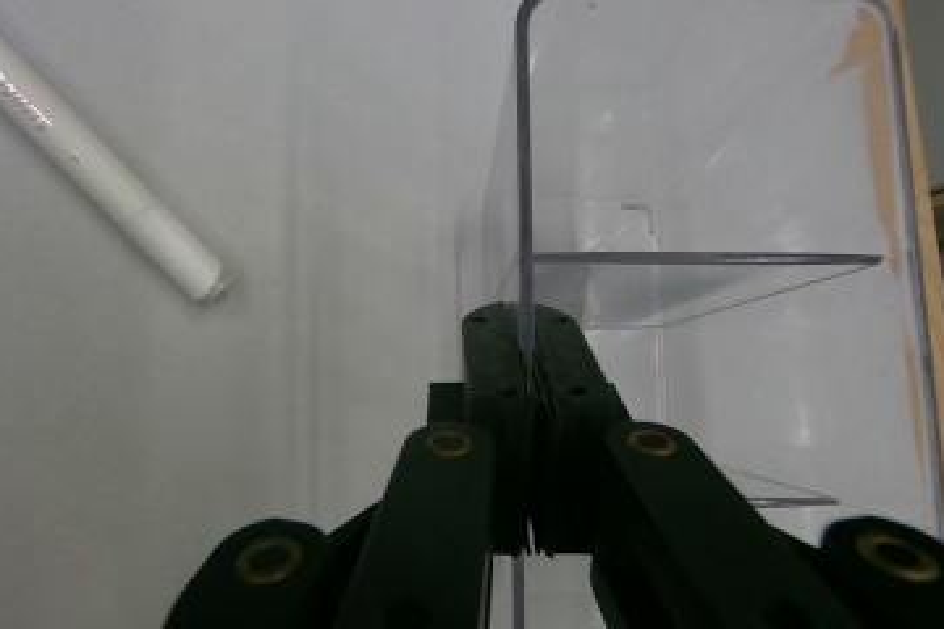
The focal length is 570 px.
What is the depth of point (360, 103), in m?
0.193
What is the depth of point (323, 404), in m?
0.173
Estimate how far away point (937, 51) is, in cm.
115.5
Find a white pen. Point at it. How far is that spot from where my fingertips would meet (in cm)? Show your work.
Where the fingertips would meet: at (508, 347), depth ≈ 11.2 cm
White pen: at (17, 100), depth ≈ 14.1 cm
Forward = object depth - fingertip depth = 14.1 - 11.2 = 2.9 cm
Right of the fingertips ≈ -12.0 cm
Down from the fingertips ≈ -6.0 cm
Straight-line distance = sqrt(forward^2 + right^2 + down^2) = sqrt(2.9^2 + (-12.0)^2 + (-6.0)^2) = 13.7 cm
